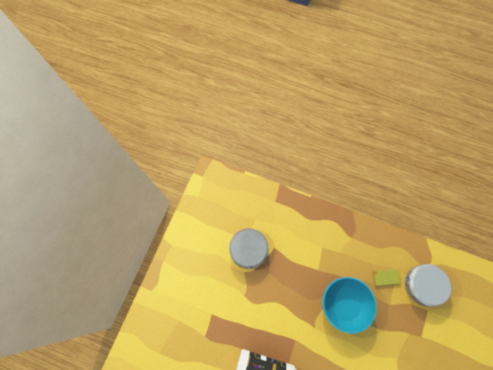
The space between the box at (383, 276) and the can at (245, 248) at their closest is 0.231 m.
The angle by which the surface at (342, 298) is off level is 0°.
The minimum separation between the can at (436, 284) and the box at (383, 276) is 0.009 m.
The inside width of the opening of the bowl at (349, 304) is 0.102 m.
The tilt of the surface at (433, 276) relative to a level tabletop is 0°.
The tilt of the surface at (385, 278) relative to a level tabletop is 0°.
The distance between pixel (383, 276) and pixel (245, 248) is 0.304 m.
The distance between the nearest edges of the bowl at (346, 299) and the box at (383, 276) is 0.033 m.
